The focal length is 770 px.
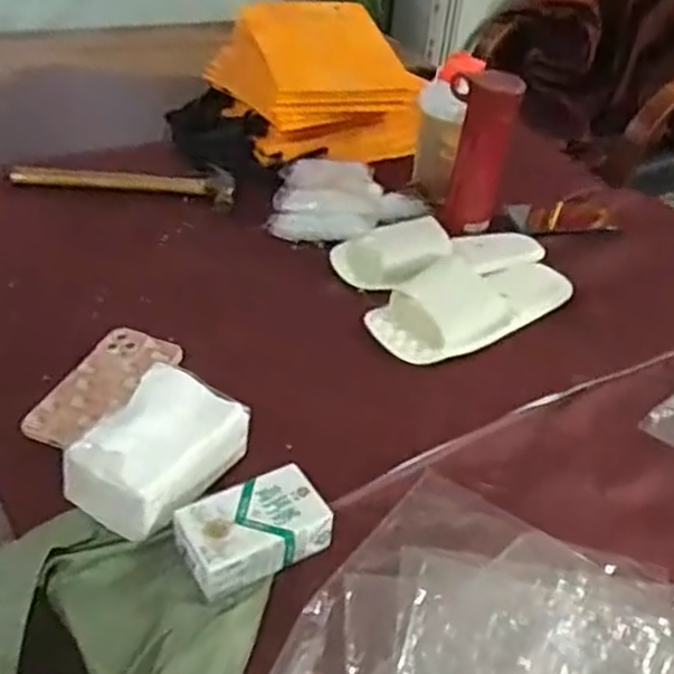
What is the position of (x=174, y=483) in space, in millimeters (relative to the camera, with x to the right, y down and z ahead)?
(-126, 115, 608)

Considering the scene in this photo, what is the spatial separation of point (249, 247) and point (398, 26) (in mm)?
1263

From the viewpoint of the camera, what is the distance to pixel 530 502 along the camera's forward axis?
0.67 metres

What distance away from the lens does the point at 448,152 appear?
0.97m

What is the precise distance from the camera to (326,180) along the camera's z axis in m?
1.00

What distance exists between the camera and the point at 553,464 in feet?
2.32

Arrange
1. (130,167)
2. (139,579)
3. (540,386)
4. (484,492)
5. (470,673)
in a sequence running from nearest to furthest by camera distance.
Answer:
(470,673) < (139,579) < (484,492) < (540,386) < (130,167)

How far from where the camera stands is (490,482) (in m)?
0.68

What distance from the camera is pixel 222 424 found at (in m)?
0.65

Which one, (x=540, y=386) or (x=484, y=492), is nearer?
(x=484, y=492)

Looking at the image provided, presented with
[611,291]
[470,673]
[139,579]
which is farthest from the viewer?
[611,291]

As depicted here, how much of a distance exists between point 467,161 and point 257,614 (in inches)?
24.54

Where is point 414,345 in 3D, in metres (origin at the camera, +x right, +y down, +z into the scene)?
(0.082, 0.010, 0.815)

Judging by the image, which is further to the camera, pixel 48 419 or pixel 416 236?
pixel 416 236

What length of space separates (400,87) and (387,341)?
499mm

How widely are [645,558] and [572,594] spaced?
0.09 metres

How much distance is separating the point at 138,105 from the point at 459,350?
105.9cm

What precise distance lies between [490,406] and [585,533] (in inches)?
6.07

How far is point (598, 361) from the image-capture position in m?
0.82

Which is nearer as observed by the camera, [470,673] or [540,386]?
[470,673]

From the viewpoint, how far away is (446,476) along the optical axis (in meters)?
0.68

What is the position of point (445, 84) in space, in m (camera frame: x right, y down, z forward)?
(0.134, -0.310, 0.955)

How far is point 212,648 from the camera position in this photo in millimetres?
527
